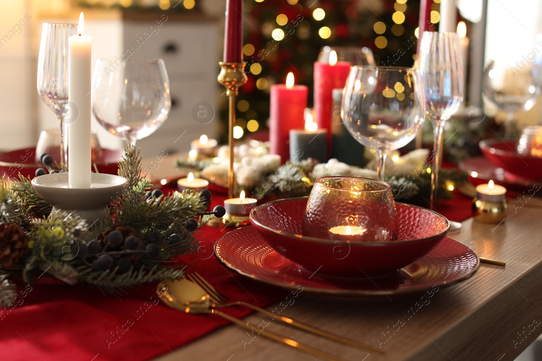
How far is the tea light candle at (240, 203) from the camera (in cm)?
78.4
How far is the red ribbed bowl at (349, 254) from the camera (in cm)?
52.7
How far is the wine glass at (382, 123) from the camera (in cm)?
78.4
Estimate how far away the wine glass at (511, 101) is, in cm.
140.6
